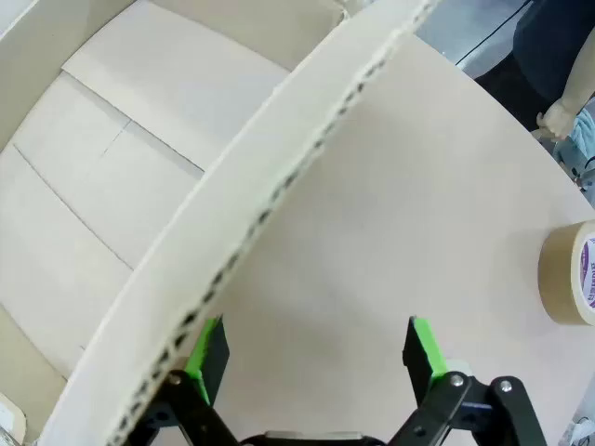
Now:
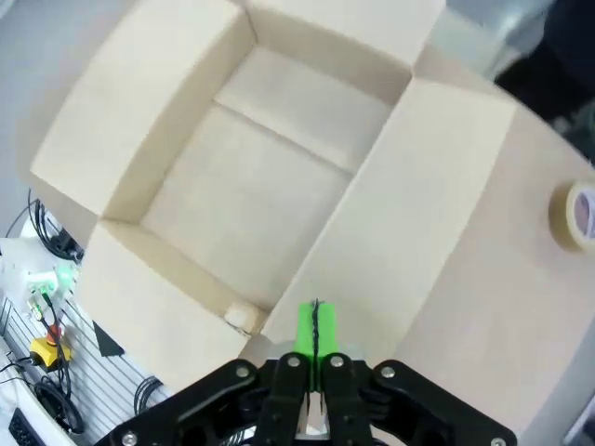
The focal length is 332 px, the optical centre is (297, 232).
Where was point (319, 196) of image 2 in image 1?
[171, 221]
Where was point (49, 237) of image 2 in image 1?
out of view
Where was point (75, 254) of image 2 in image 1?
out of view
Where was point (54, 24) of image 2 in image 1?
out of view
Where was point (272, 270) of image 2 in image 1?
[92, 335]
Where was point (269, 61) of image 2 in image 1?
[148, 20]
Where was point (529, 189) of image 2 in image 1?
[515, 234]
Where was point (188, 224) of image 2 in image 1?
out of view
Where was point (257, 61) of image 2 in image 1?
[133, 20]
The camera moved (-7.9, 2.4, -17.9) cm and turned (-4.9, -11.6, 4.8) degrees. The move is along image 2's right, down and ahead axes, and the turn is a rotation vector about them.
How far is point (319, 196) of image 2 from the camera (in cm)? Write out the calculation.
Same point in image 1: (171, 221)
Lens distortion: too large to triangulate
Estimated depth: about 44.4 cm
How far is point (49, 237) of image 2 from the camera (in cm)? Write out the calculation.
Same point in image 1: out of view, so can't triangulate
Estimated depth: about 62.4 cm
